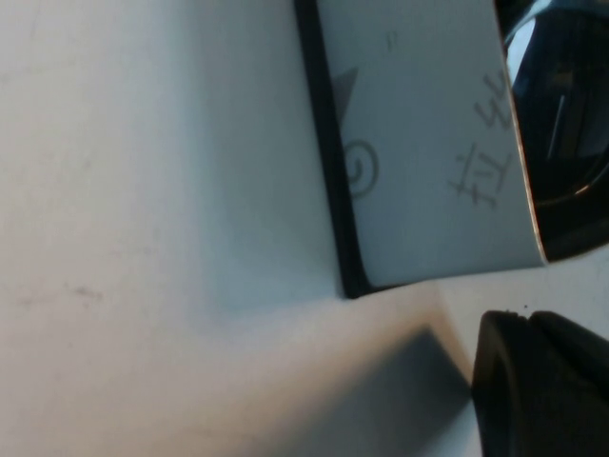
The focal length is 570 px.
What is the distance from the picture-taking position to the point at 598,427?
0.238 feet

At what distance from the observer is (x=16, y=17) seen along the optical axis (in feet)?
0.316

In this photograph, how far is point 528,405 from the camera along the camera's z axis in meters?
0.078

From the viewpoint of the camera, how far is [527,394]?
0.266ft

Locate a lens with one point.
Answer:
[566, 124]

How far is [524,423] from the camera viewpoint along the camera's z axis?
0.074 meters

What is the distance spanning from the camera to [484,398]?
0.345 feet

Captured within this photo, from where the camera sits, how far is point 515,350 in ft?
0.309

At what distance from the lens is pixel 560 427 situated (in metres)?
0.073
